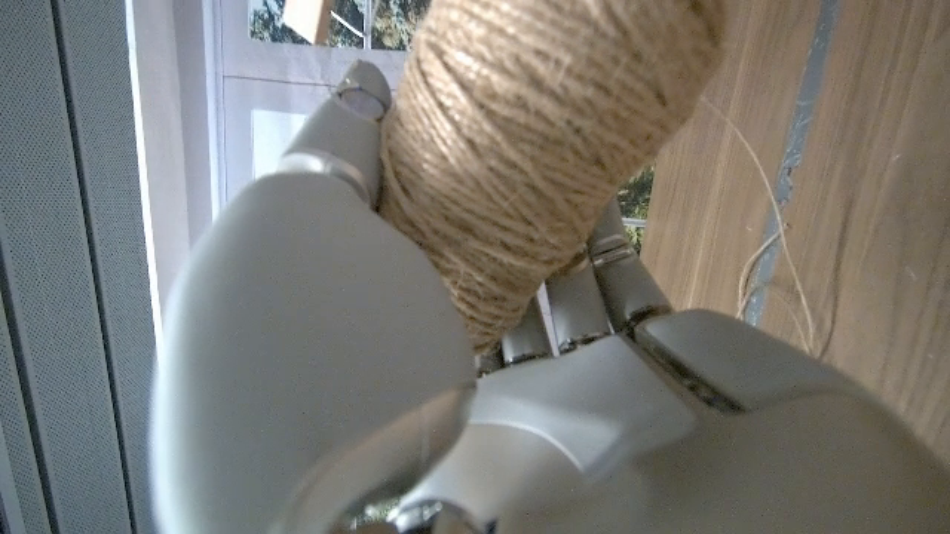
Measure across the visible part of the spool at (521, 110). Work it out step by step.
Real size ≈ 5.6 cm
Edge pixels: (419, 26), (617, 189)
Size in the image = √((617 − 419)² + (189 − 26)²) = 256 px
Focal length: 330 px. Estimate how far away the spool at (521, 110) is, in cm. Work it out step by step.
Depth = focal length × real size ÷ size in the image = 330 × 5.6 ÷ 256 = 7.2 cm
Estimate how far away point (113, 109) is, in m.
1.035
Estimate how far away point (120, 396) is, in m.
1.110
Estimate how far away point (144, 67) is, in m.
0.566
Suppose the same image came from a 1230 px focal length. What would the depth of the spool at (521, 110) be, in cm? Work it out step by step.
Depth = focal length × real size ÷ size in the image = 1230 × 5.6 ÷ 256 = 26.9 cm
